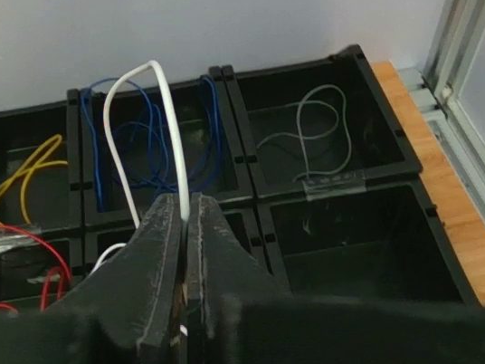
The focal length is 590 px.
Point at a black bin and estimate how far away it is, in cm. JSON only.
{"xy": [356, 244], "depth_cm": 46.7}
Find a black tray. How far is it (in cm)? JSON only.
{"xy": [268, 90], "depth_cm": 54.2}
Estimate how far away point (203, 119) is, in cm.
55.7
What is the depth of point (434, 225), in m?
0.389
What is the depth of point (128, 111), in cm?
53.9
